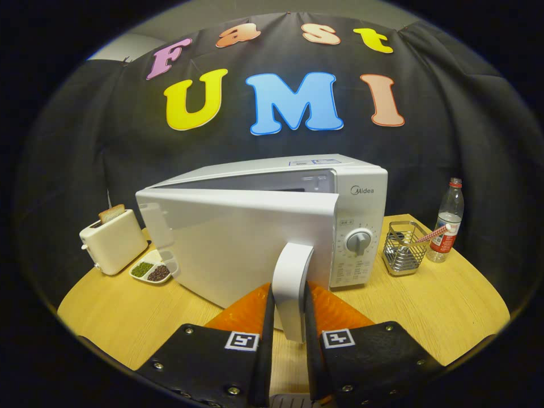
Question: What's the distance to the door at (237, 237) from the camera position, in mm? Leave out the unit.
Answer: 154

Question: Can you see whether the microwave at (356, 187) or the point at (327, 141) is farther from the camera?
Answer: point at (327, 141)

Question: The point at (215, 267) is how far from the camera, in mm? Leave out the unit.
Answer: 197

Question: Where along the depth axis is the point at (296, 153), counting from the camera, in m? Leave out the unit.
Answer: 0.647

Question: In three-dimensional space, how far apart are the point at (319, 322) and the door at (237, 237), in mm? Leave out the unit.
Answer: 102

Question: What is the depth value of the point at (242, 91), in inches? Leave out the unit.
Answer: 23.1

